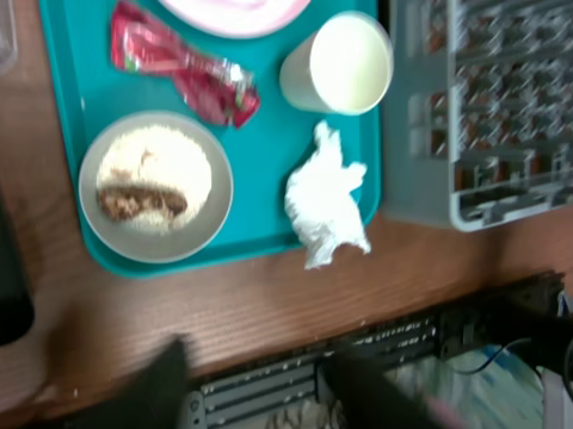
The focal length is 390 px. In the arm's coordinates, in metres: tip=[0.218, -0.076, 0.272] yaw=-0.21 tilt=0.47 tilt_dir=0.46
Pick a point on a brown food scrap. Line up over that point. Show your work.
Brown food scrap: pixel (124, 200)
Going straight down, the gripper lands at: (152, 208)
Error right in the picture ≈ -0.022 m
Error up in the picture ≈ 0.008 m
Picture right, in the arm's axes = (cos(yaw), sin(yaw)) = (cos(-0.21), sin(-0.21)) = (0.978, -0.208)
Picture up, in the arm's axes = (-sin(yaw), cos(yaw)) = (0.208, 0.978)
Move = error right * picture right + error up * picture up = -0.022 * (0.978, -0.208) + 0.008 * (0.208, 0.978) = (-0.020, 0.012) m
Goal = tip + move = (0.218, -0.076) + (-0.020, 0.012) = (0.198, -0.064) m
Length of the move = sqrt((-0.020)^2 + 0.012^2) = 0.023 m
Lined up to begin with (within 0.02 m)? 0.023 >= 0.02, so no
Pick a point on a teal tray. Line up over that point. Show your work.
Teal tray: pixel (103, 94)
Going straight down, the gripper lands at: (152, 208)
Error right in the picture ≈ -0.034 m
Error up in the picture ≈ 0.094 m
Picture right, in the arm's axes = (cos(yaw), sin(yaw)) = (cos(-0.21), sin(-0.21)) = (0.978, -0.208)
Picture up, in the arm's axes = (-sin(yaw), cos(yaw)) = (0.208, 0.978)
Move = error right * picture right + error up * picture up = -0.034 * (0.978, -0.208) + 0.094 * (0.208, 0.978) = (-0.014, 0.099) m
Goal = tip + move = (0.218, -0.076) + (-0.014, 0.099) = (0.204, 0.023) m
Length of the move = sqrt((-0.014)^2 + 0.099^2) = 0.100 m
Lined up to begin with (within 0.02 m)? 0.100 >= 0.02, so no
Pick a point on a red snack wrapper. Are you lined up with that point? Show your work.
Red snack wrapper: pixel (148, 49)
Going straight down, the gripper lands at: (152, 208)
Error right in the picture ≈ 0.002 m
Error up in the picture ≈ 0.130 m
Picture right, in the arm's axes = (cos(yaw), sin(yaw)) = (cos(-0.21), sin(-0.21)) = (0.978, -0.208)
Picture up, in the arm's axes = (-sin(yaw), cos(yaw)) = (0.208, 0.978)
Move = error right * picture right + error up * picture up = 0.002 * (0.978, -0.208) + 0.130 * (0.208, 0.978) = (0.029, 0.127) m
Goal = tip + move = (0.218, -0.076) + (0.029, 0.127) = (0.247, 0.051) m
Length of the move = sqrt(0.029^2 + 0.127^2) = 0.130 m
Lined up (within 0.02 m)? 0.130 >= 0.02, so no
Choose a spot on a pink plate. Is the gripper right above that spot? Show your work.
Pink plate: pixel (230, 18)
Going straight down, the gripper lands at: (152, 208)
Error right in the picture ≈ 0.073 m
Error up in the picture ≈ 0.163 m
Picture right, in the arm's axes = (cos(yaw), sin(yaw)) = (cos(-0.21), sin(-0.21)) = (0.978, -0.208)
Picture up, in the arm's axes = (-sin(yaw), cos(yaw)) = (0.208, 0.978)
Move = error right * picture right + error up * picture up = 0.073 * (0.978, -0.208) + 0.163 * (0.208, 0.978) = (0.105, 0.144) m
Goal = tip + move = (0.218, -0.076) + (0.105, 0.144) = (0.323, 0.068) m
Length of the move = sqrt(0.105^2 + 0.144^2) = 0.178 m
Lined up (within 0.02 m)? 0.178 >= 0.02, so no
